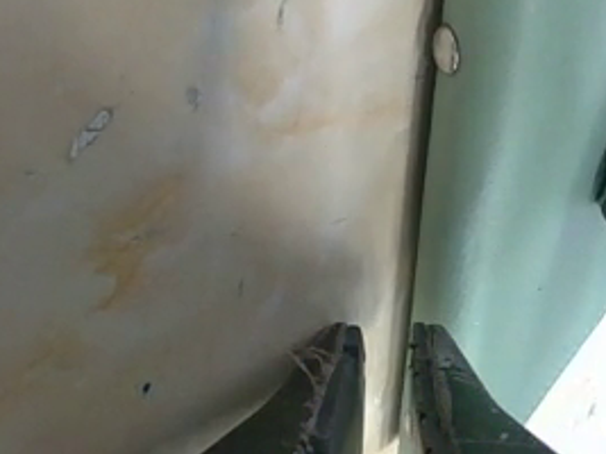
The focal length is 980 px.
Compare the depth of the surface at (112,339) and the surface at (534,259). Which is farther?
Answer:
surface at (534,259)
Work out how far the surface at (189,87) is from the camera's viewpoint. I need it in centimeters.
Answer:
10.0
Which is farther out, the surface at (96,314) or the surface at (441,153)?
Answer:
surface at (441,153)
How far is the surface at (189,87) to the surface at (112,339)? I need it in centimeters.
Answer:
2.9
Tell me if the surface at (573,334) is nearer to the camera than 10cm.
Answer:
no
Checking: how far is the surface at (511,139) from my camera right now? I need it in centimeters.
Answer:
13.7
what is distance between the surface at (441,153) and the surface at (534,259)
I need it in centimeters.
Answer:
3.5
